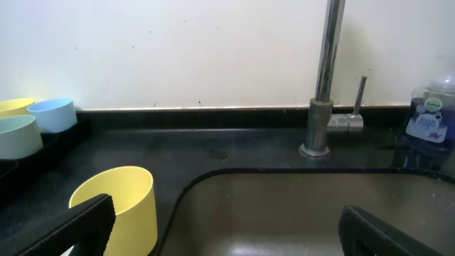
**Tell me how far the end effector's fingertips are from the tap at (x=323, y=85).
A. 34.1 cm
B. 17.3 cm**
A.

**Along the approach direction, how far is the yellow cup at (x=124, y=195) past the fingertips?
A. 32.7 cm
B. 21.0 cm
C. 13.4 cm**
C.

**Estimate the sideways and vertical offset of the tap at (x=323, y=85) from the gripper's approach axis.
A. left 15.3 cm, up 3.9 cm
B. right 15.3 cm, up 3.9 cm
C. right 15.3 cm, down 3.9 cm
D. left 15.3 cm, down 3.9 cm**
C.

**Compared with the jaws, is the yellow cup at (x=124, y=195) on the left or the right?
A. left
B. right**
A.

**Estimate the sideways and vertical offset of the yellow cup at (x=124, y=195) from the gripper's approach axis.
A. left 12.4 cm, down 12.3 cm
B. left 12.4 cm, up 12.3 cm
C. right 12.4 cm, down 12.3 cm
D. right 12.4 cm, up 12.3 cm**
A.

